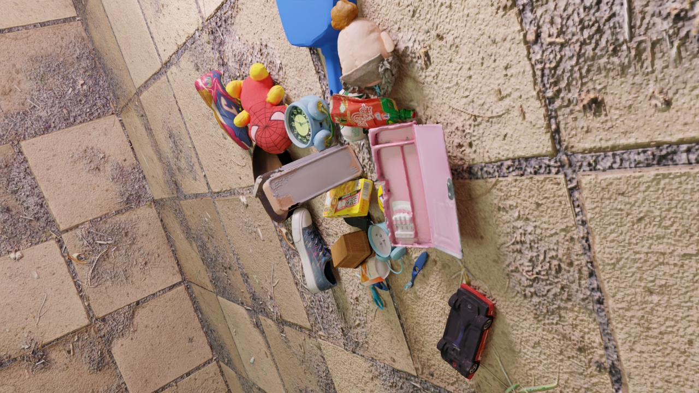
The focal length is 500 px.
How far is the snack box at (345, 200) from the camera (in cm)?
109.7
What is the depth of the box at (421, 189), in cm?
87.6
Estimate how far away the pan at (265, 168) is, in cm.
134.9
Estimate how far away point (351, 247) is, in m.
1.12
